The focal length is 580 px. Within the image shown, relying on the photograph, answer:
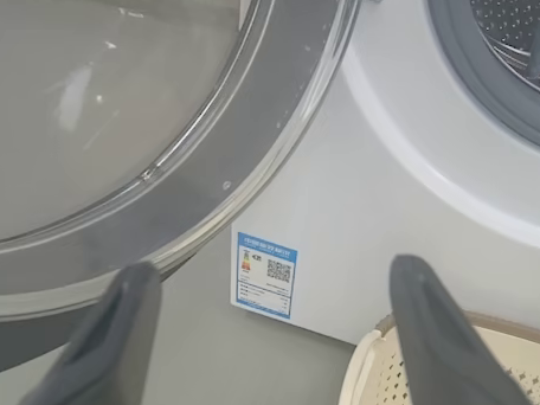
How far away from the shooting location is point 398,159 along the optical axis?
0.473 m

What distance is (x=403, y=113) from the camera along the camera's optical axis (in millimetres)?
464

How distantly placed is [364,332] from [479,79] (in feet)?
0.980

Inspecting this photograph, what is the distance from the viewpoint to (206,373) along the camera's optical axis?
0.618 m

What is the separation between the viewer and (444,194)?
0.482 m

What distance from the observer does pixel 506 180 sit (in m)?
0.471

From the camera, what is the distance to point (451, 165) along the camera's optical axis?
47.7cm

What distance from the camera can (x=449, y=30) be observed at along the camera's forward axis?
0.416m

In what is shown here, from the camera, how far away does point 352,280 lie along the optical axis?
0.575 m

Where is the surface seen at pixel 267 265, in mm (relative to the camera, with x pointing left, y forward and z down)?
(2, 606, 66)

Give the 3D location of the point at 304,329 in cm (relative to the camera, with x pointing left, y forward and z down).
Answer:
(-4.1, 66.7, 14.4)

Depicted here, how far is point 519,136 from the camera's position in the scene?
17.54 inches

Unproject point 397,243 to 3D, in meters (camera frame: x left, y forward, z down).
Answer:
(-0.116, 0.526, 0.037)
